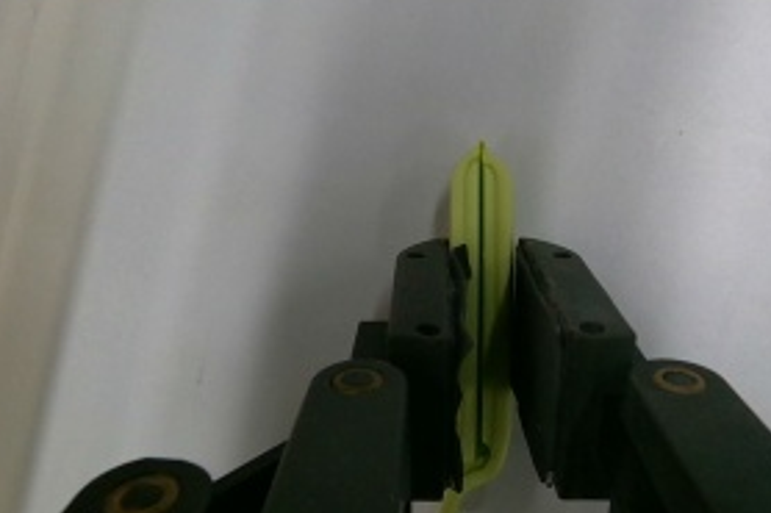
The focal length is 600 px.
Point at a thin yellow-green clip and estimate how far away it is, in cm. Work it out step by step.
Position in the image: (481, 187)
Edge pixels: (475, 487), (486, 149)
Size in the image = √((486 - 475)² + (487 - 149)²) = 338 px
True size ≈ 5.5 cm
Depth = focal length × true size / size in the image = 600 × 5.5 / 338 = 9.8 cm
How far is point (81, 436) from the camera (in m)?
0.131
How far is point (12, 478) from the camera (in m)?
0.134
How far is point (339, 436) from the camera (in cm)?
5.7
